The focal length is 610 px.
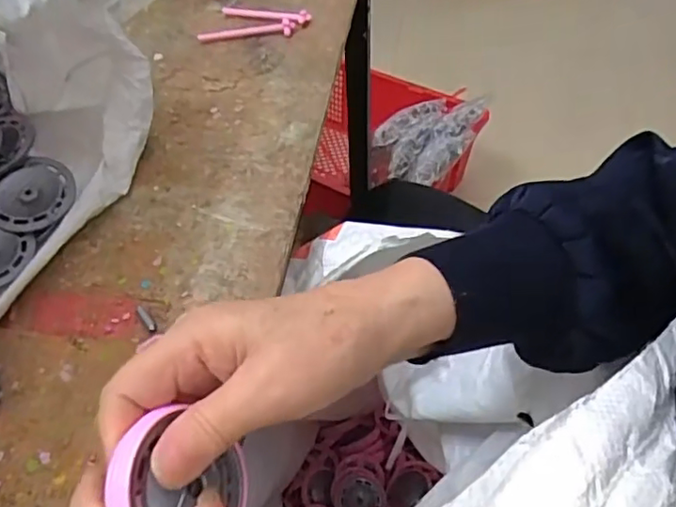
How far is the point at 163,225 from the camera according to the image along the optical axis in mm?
410

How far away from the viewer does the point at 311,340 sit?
0.24 meters

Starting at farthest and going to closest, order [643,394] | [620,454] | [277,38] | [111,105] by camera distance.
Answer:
[277,38] > [111,105] > [643,394] > [620,454]

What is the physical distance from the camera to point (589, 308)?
0.30m

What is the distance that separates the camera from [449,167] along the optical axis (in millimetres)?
1115

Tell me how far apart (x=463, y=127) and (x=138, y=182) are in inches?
34.66

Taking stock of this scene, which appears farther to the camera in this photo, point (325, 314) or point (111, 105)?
point (111, 105)

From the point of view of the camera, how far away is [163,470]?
0.22 m

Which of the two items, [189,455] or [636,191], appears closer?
[189,455]

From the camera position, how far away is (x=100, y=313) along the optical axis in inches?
14.50

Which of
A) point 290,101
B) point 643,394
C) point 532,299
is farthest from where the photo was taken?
point 290,101

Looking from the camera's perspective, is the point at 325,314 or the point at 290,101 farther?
the point at 290,101

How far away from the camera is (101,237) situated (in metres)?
0.41

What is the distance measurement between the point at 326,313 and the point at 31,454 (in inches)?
7.30

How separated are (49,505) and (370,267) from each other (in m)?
0.23

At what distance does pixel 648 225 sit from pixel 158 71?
0.41 m

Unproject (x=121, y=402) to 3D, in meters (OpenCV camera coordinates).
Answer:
(-0.085, 0.058, 0.236)

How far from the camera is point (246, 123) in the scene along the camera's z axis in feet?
1.56

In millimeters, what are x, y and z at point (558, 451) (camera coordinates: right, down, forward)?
(89, 80, 247)

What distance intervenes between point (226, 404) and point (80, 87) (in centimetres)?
31.8

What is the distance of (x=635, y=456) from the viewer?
0.26 metres

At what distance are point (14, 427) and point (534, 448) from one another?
265 mm

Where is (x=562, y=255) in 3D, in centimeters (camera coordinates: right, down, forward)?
(11.0, 0.1, 30.0)
